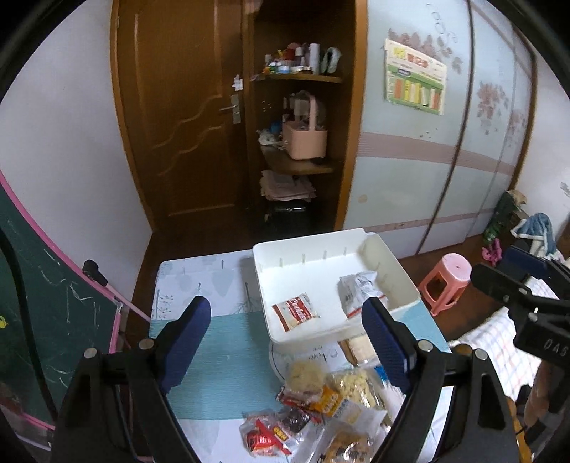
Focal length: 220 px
Input: camera to the spot at pixel [398, 166] distance pls
Output: about 36.5 inches
Input: How far off is the spot at pixel [423, 93] from whoever took this picture?
Output: about 26.3 inches
Input: Where along the depth axis is the spot at pixel [253, 82], counting from the camera?
Output: about 41.0 inches
Input: what is distance of the spot at pixel [414, 370] to the camera
Output: about 2.4 inches
